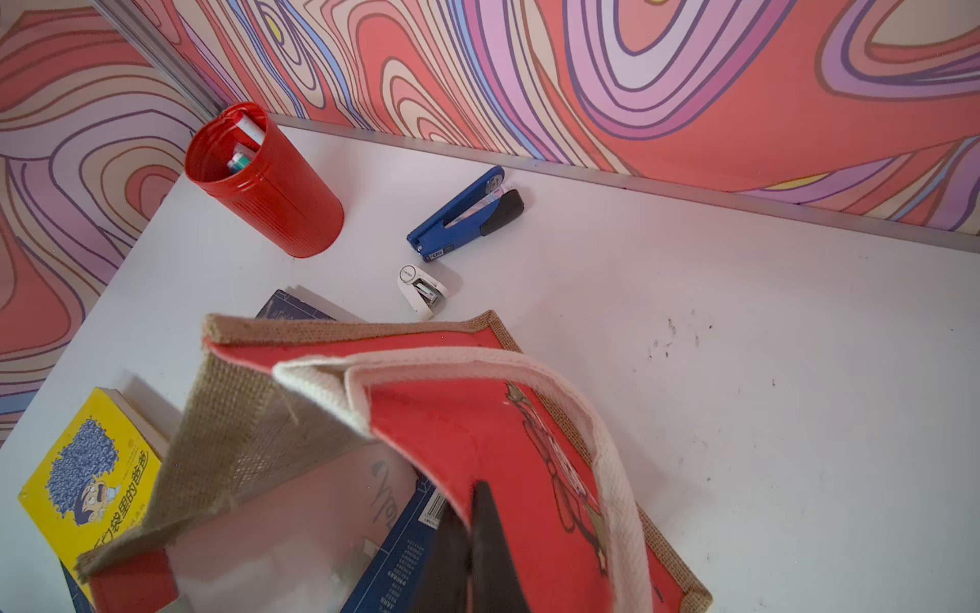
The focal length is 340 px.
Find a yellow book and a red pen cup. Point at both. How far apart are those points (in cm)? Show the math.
Yellow book: at (83, 496), depth ~ 39.9 cm
Red pen cup: at (277, 194), depth ~ 40.4 cm
Gap in the image plane ~ 39.8 cm
Depth gap = 40.4 - 39.9 = 0.5 cm
Total distance = sqrt(gap in the image plane**2 + depth gap**2) = sqrt(39.8**2 + 0.5**2) = 39.8 cm
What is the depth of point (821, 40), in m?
0.290
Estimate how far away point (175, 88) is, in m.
0.622
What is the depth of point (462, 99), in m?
0.476
